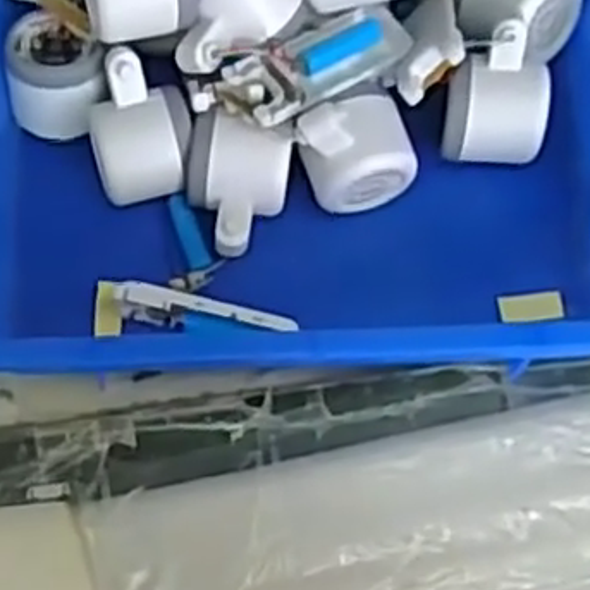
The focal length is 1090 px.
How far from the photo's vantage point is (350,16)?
0.626 metres

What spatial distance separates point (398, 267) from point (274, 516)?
0.161m

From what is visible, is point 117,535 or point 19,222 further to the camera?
point 19,222

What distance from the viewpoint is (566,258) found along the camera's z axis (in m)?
0.643

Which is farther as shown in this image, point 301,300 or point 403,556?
point 301,300

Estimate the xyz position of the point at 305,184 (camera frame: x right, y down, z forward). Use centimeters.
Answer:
(0.5, -6.2, 62.8)

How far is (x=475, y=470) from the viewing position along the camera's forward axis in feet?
1.934

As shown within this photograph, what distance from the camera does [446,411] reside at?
1.996 ft

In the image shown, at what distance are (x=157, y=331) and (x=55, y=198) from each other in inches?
4.01

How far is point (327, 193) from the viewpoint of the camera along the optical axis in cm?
61.7

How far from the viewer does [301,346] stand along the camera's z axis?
59.8 centimetres

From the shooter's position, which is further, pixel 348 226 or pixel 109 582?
pixel 348 226

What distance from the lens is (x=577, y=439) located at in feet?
1.973

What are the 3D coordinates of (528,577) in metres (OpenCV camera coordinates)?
(0.121, 0.147, 0.571)

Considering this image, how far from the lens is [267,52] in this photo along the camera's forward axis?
23.43 inches

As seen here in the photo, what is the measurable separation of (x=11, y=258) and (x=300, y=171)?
0.565 feet

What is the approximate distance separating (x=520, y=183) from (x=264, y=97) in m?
0.154

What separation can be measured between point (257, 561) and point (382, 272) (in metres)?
0.180

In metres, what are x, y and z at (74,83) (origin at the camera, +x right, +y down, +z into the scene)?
(-0.125, -0.119, 0.613)

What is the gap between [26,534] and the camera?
0.556 m

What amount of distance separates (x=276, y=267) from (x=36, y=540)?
0.204 m
